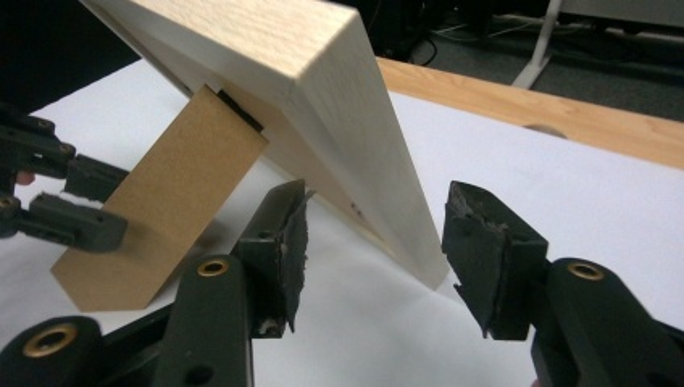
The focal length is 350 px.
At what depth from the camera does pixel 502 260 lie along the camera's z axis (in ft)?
0.240

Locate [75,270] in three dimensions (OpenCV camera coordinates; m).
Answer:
(-0.165, 0.048, 0.216)

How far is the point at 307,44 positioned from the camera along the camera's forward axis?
7.3 cm

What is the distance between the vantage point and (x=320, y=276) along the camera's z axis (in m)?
0.246

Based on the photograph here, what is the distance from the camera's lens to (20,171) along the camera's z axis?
19.5 cm

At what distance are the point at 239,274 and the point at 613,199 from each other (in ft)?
0.997

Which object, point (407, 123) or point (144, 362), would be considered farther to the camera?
point (407, 123)

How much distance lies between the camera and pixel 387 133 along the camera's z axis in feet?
0.331

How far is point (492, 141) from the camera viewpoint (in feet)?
1.069

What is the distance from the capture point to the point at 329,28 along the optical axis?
2.85 inches

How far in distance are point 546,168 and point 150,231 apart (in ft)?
0.993

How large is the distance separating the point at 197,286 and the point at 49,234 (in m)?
0.162

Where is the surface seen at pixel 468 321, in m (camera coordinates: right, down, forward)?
(0.078, 0.079, 0.214)

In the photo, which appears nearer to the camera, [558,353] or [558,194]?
[558,353]

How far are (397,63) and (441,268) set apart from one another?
349 mm

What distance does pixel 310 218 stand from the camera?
11.14 inches

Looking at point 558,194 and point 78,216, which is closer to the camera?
point 78,216

